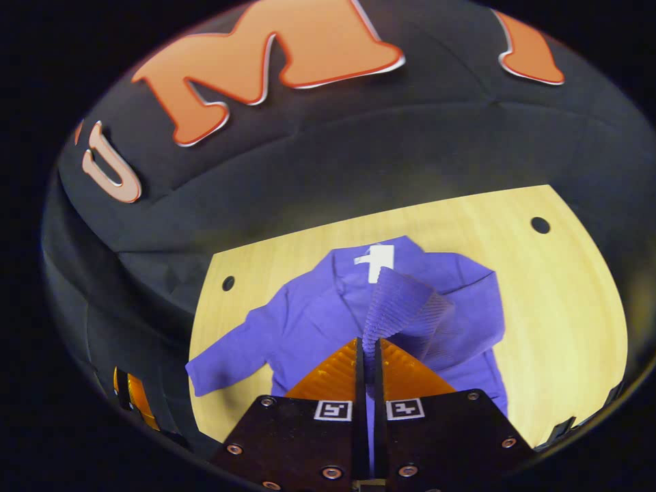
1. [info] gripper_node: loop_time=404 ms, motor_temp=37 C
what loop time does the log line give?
the loop time is 404 ms.
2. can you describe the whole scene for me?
a purple long-sleeved garment is spread out on a light wooden tabletop, and a gripper with orange fingers is pinching part of it. behind the table is a dark cloth or padded surface with big orange letters on it. the view is rounded like a fisheye lens, with black corners.
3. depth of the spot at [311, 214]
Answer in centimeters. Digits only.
52
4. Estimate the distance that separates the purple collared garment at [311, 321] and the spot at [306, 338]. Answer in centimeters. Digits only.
4
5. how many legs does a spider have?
eight legs
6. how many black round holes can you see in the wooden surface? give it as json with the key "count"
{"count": 2}
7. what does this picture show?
a gripper with orange fingers holding a fold of a purple garment on a light wooden table.
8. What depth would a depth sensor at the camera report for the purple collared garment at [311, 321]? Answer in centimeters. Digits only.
40
